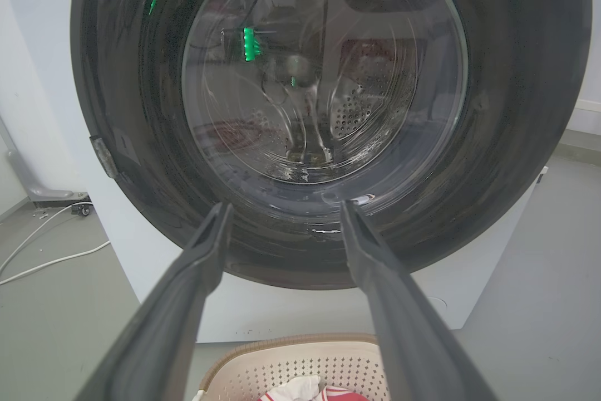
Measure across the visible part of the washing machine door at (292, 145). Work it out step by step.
Actual size ≈ 47.8 cm
Endpoints: (96, 145), (556, 145)
Size in pixels = 556 − 96 = 460 px
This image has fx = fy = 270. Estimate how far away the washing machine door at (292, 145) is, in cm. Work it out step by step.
Distance = focal length × actual size ÷ size in pixels = 270 × 47.8 ÷ 460 = 28.1 cm
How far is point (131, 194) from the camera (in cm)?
31.3
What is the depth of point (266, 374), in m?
0.432
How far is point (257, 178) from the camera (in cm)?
37.7
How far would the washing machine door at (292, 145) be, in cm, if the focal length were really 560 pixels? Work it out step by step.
Distance = focal length × actual size ÷ size in pixels = 560 × 47.8 ÷ 460 = 58.2 cm
